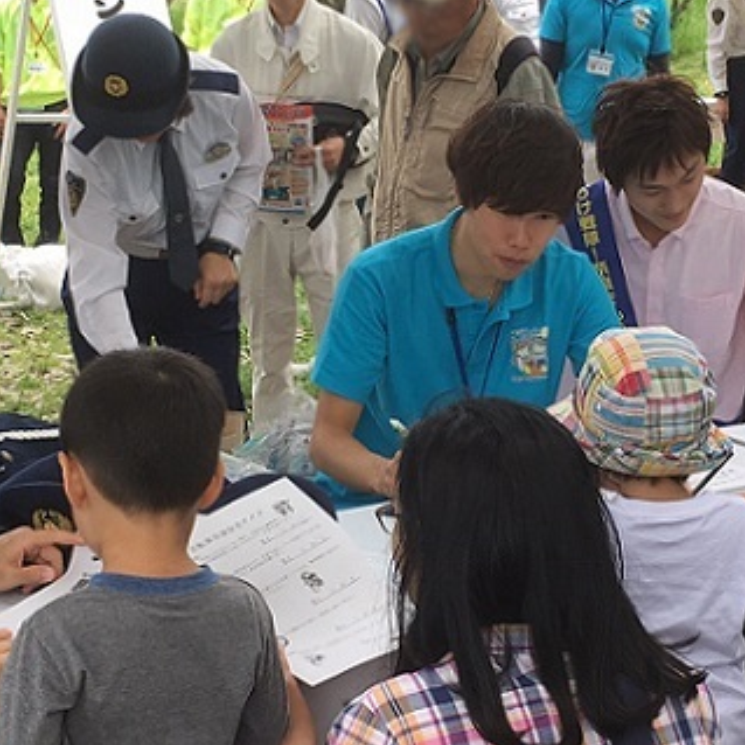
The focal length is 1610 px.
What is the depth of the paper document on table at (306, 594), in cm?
228.9
